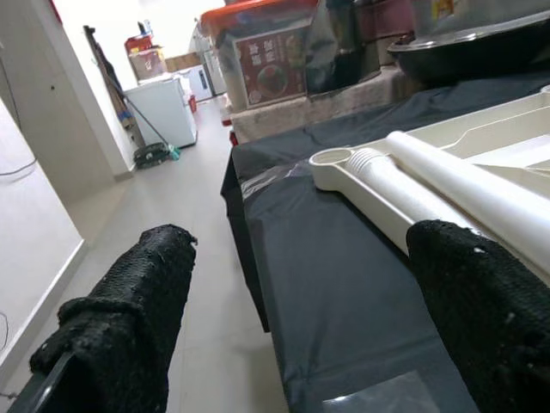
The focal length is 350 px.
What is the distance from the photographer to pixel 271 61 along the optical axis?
0.996 metres

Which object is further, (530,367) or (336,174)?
(336,174)

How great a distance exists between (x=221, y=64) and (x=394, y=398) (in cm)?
98.5

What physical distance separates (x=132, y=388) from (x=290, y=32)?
3.419 feet

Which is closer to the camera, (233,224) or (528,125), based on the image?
(528,125)

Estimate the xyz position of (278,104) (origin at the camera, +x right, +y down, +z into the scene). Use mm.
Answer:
(-7, -301, 1036)

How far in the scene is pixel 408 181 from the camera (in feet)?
1.021

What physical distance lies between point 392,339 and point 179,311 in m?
0.173

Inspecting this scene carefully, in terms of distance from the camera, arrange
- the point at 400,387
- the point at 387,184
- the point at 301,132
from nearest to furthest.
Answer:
the point at 400,387, the point at 387,184, the point at 301,132

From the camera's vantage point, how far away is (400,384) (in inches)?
7.60

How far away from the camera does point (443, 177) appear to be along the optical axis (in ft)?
0.922

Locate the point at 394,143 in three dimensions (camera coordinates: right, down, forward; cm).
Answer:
(11.9, -6.8, 37.2)

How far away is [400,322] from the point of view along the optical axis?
0.757ft

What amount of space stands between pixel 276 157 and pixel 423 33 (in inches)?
22.56

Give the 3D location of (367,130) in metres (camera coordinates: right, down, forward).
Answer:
(0.149, -0.132, 0.607)

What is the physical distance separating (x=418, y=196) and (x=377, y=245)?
56mm

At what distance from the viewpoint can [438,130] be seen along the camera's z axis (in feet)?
1.427

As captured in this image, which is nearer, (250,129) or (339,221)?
(339,221)

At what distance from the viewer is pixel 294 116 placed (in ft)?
3.400

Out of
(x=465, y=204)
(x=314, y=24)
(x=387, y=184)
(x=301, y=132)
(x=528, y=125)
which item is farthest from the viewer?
(x=314, y=24)

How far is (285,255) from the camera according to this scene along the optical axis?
33.2cm

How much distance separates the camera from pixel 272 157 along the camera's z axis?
602 mm

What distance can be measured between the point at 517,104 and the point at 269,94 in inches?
27.92
